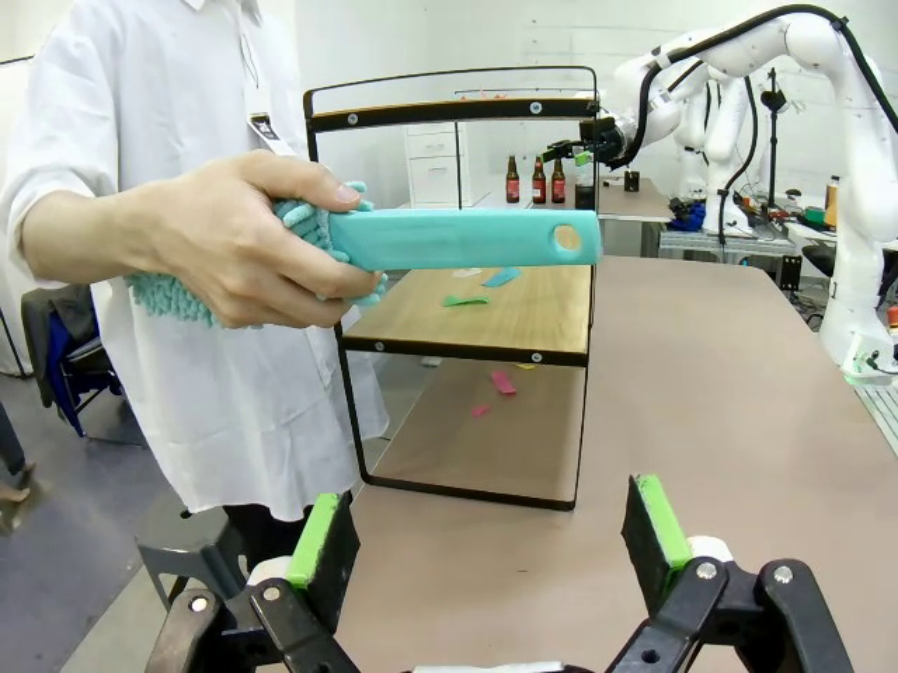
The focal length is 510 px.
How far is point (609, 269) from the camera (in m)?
1.027
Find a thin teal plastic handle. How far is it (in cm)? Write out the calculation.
Pixel: (369, 244)
Opposite edges: (333, 241), (599, 234)
Apparent size = sqrt((599 - 333)^2 + (241 - 234)^2) = 266 px
Actual size ≈ 13.6 cm
Distance from the camera = focal length * actual size / apparent size = 510 * 13.6 / 266 = 26.1 cm
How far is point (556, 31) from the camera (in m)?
2.995
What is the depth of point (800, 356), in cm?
64.7
